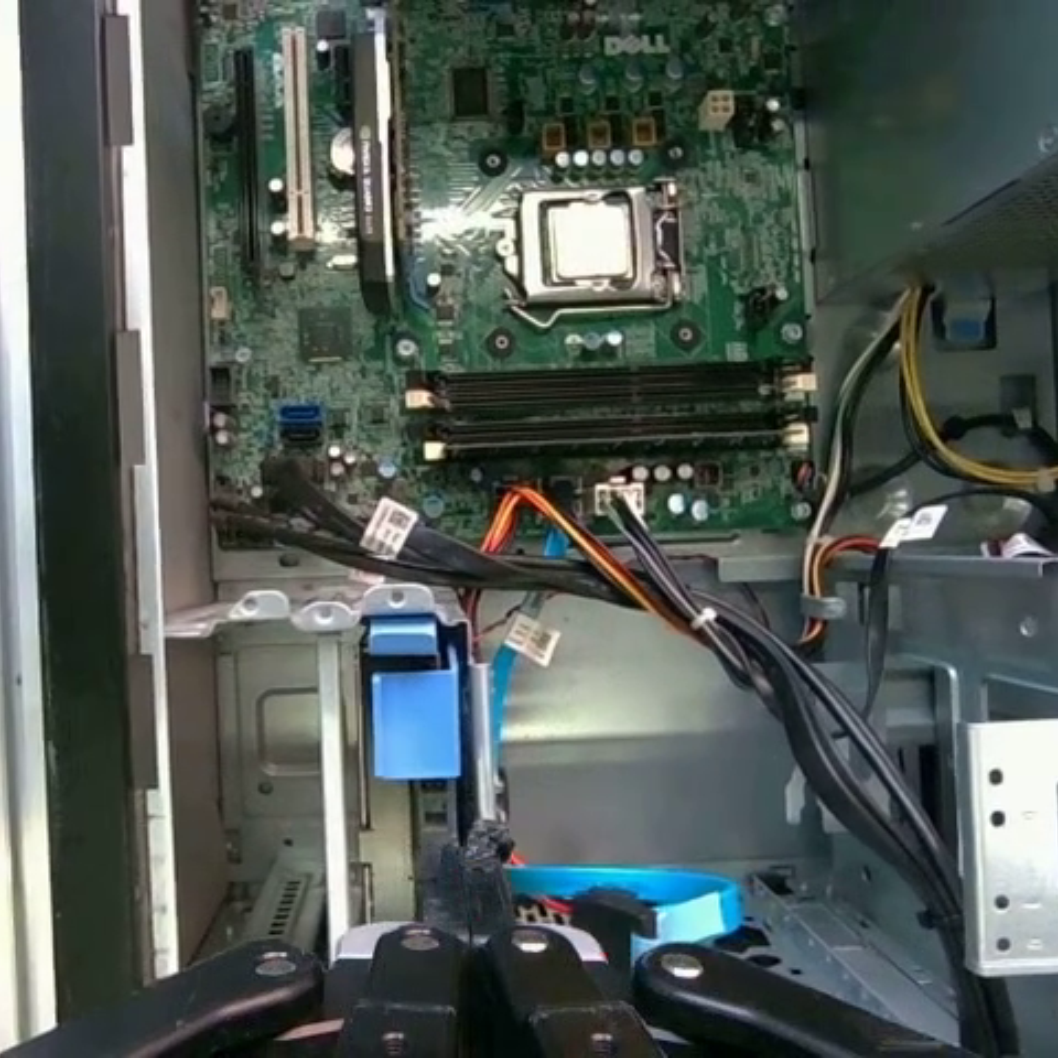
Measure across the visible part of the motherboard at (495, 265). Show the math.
Physical size ~ 24.5 cm
Edge pixels: (205, 271), (800, 260)
Size in the image = sqrt((800 - 205)**2 + (271 - 260)**2) = 595 px
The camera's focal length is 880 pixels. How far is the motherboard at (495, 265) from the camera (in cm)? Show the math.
Distance from the camera = focal length * physical size / size in the image = 880 * 24.5 / 595 = 36.2 cm
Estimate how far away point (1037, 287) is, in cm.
35.3
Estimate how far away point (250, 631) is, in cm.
37.0
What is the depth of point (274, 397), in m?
0.356
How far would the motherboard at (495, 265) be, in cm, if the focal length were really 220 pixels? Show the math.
Distance from the camera = focal length * physical size / size in the image = 220 * 24.5 / 595 = 9.1 cm
